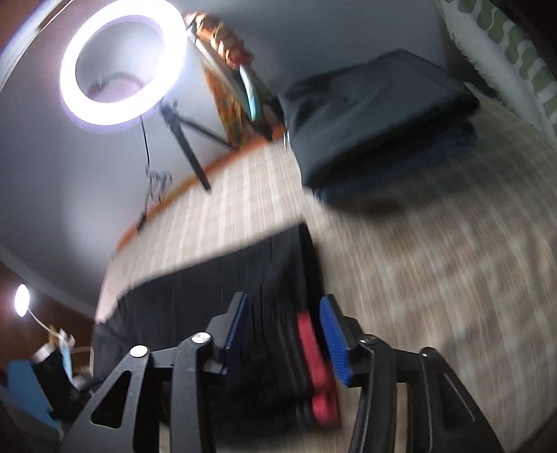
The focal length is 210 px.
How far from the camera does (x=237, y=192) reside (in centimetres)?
35.7

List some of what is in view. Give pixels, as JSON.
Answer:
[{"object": "pants", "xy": [209, 289]}, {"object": "pillow", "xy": [505, 52]}]

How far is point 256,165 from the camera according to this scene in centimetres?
37.8

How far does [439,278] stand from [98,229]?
84.0 centimetres

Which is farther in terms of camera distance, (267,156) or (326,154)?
(267,156)

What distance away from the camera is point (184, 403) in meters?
0.041

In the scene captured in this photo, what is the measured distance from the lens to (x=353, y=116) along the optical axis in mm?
198

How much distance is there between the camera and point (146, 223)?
49.0 cm

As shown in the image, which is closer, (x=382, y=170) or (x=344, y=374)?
(x=344, y=374)

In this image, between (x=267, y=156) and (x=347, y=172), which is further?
(x=267, y=156)

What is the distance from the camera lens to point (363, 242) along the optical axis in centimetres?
20.8

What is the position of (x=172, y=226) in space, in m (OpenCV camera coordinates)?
(-0.218, -0.029, 0.404)

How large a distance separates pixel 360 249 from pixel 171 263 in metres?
0.301

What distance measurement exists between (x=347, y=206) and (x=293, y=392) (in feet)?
0.640

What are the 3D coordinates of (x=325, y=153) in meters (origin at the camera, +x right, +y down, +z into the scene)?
(0.042, -0.082, 0.191)

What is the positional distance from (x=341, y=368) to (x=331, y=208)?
0.199 meters

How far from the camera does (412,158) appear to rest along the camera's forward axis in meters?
0.195

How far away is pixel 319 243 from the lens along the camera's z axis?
23.2 cm
